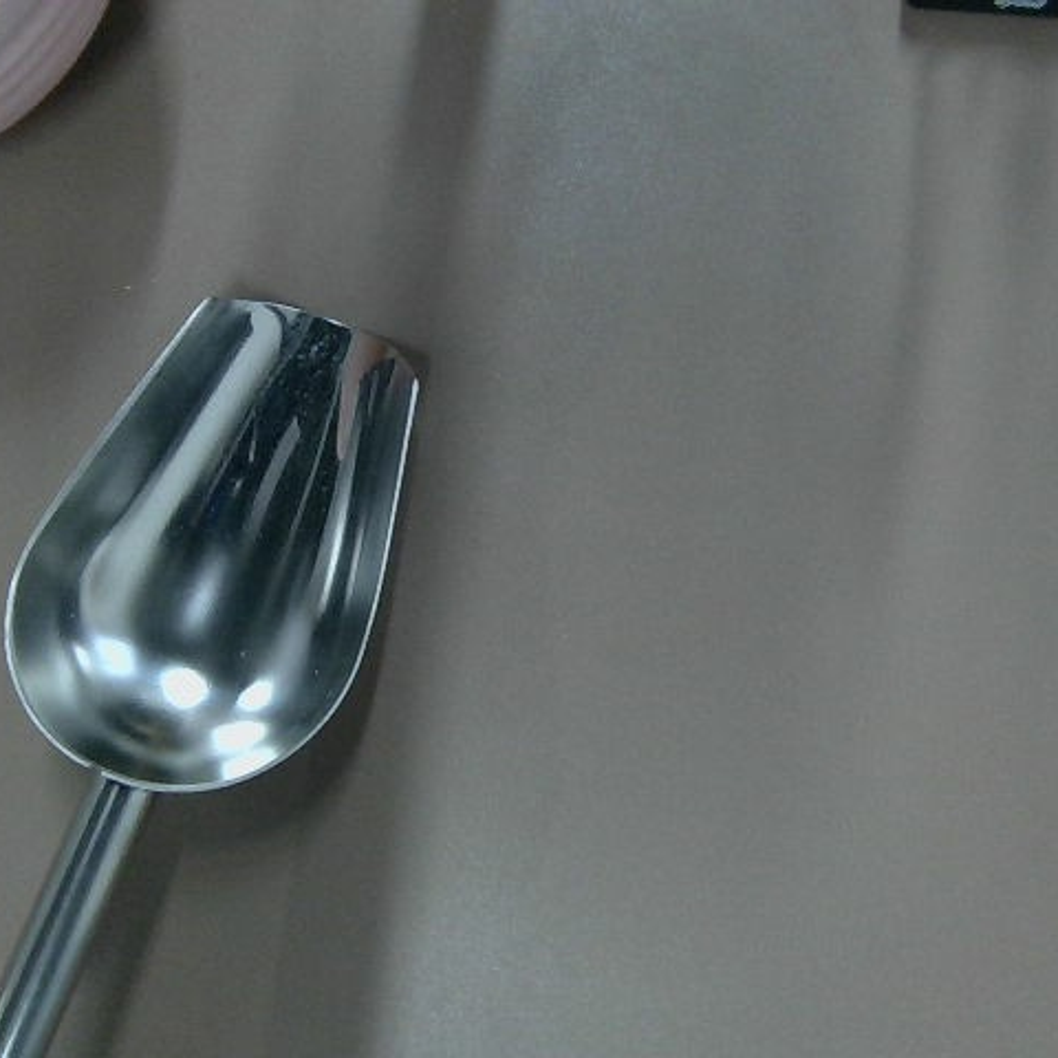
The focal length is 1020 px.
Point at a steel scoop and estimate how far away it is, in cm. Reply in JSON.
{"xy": [199, 583], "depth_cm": 29.4}
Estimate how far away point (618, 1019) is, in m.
0.310
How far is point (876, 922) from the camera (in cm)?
31.1
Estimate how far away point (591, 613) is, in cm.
31.6
